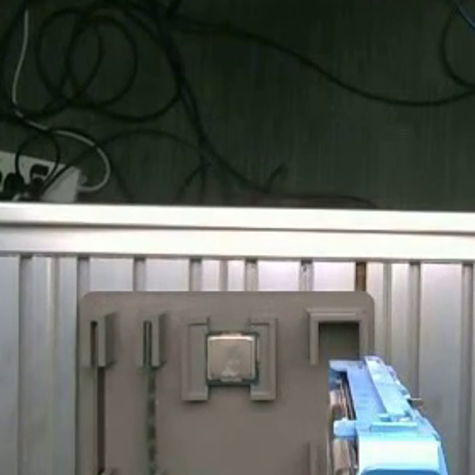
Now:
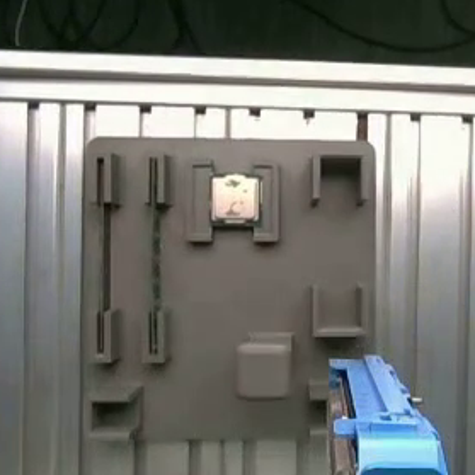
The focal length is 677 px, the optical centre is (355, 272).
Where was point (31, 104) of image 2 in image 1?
[23, 257]
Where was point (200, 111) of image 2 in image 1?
[195, 261]
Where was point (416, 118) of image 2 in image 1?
[415, 265]
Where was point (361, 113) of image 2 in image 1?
[360, 261]
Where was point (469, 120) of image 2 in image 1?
[469, 265]
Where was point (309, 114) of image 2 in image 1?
[306, 264]
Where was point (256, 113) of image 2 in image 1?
[252, 263]
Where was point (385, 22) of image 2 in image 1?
[385, 77]
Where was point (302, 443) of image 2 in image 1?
out of view
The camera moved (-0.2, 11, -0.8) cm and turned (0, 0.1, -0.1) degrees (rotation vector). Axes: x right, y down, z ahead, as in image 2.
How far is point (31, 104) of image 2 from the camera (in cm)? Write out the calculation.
Same point in image 1: (23, 257)
Lens distortion: small
Without the rotation = (23, 257) rotated by (0, -0.1, 0.1) degrees = (22, 256)
Disparity in y = 256 - 104 = 152 px
Pixels from centre = 256 - 272 = -16 px
Depth = (focal length * move down - pixels from centre * move ahead) / disparity = (677 * 11 - (-16) * (-0.8)) / 152 = (7447 - 12.8) / 152 = 7434.2 / 152 = 48.9 cm
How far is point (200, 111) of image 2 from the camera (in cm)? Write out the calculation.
Same point in image 1: (195, 261)
Lens distortion: small
Without the rotation = (195, 261) rotated by (0, -0.1, 0.1) degrees = (194, 261)
Disparity in y = 261 - 111 = 150 px
Pixels from centre = 261 - 272 = -11 px
Depth = (focal length * move down - pixels from centre * move ahead) / disparity = (677 * 11 - (-11) * (-0.8)) / 150 = (7447 - 8.8) / 150 = 7438.2 / 150 = 49.6 cm
